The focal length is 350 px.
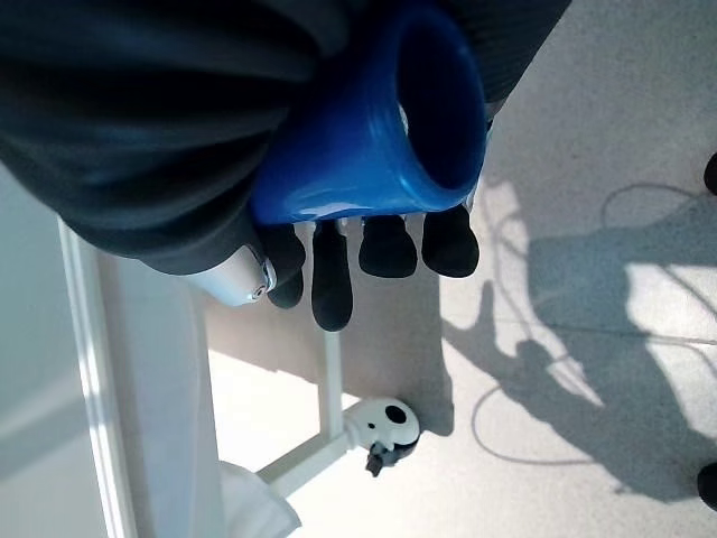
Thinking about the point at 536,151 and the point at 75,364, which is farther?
the point at 536,151

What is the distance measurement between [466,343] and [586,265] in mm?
211

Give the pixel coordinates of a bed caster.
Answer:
(387, 424)

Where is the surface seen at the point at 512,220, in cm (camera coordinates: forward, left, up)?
(53.6, -26.0, 10.0)

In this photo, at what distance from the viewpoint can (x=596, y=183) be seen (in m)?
0.47

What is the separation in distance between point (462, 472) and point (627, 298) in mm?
393

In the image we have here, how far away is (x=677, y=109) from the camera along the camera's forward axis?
15.88 inches

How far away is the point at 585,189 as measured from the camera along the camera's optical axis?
18.69 inches

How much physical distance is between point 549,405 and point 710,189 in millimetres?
339

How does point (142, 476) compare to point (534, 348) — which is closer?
point (142, 476)

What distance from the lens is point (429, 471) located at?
672mm

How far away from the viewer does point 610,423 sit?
493 mm

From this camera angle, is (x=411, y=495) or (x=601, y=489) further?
(x=411, y=495)

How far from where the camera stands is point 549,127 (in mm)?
493

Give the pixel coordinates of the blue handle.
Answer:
(370,146)

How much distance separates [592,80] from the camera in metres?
0.46

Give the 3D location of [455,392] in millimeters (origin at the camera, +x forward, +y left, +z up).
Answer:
(623, -201, -188)

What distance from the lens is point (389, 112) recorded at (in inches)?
2.32

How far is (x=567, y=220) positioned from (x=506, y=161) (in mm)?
122
